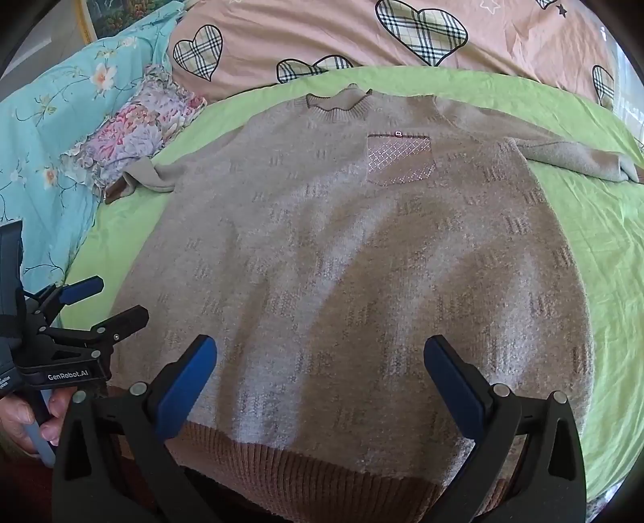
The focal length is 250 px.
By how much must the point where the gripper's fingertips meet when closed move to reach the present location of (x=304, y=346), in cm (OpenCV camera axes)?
(-1.1, 1.8, 3.1)

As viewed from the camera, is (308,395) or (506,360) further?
(308,395)

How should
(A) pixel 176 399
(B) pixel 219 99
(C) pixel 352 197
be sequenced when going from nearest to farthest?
(A) pixel 176 399 < (C) pixel 352 197 < (B) pixel 219 99

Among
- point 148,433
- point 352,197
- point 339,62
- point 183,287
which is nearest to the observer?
point 148,433

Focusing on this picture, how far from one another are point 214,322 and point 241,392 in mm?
64

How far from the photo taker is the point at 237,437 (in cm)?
12.7

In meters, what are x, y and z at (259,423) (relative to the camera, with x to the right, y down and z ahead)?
(-0.038, 0.102, 0.132)

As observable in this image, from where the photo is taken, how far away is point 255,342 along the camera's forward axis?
0.526 ft

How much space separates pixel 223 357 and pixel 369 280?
12.1 centimetres

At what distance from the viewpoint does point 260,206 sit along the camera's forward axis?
26.3cm

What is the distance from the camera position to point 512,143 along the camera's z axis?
0.618ft

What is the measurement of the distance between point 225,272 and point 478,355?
0.203 meters

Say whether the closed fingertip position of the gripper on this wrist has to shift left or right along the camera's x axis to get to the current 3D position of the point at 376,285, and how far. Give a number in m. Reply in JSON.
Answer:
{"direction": "right", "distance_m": 0.038}

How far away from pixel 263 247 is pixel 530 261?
219 millimetres

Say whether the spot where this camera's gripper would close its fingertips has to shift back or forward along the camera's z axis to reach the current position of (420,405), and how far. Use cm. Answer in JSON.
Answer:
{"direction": "back", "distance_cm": 2.4}

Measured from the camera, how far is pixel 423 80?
377mm

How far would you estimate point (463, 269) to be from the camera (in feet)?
0.487

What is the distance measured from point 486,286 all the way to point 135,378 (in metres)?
0.298

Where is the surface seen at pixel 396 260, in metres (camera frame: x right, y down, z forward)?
(0.056, -0.004, 0.175)

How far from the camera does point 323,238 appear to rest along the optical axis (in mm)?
210

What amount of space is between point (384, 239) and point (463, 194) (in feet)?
0.298

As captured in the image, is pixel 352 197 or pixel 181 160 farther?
pixel 181 160

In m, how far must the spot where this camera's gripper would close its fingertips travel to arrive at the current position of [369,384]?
0.041

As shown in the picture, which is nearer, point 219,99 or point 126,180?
point 126,180

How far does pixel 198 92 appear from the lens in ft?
1.854

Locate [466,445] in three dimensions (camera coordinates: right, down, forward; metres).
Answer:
(0.071, 0.087, 0.080)

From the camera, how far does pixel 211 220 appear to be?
269mm
